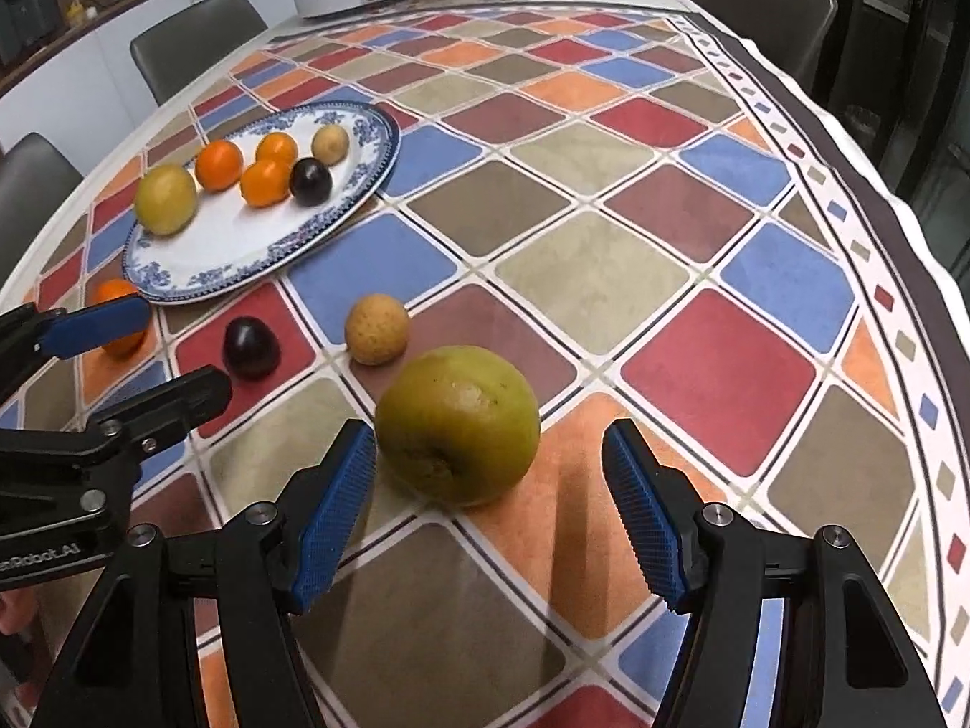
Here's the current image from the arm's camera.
Prompt: Is the small tan fruit near column 376, row 323 nearer to the camera than the yellow-green fruit near column 455, row 420, or the other way round?
Response: The nearer one is the yellow-green fruit.

Prompt: Now find how far the small tan fruit near column 376, row 323 is from the plate near column 232, row 242.
Response: Around 14.2 cm, point to point.

Prompt: width of the small tan fruit near column 376, row 323?
Response: It's about 2.5 cm across.

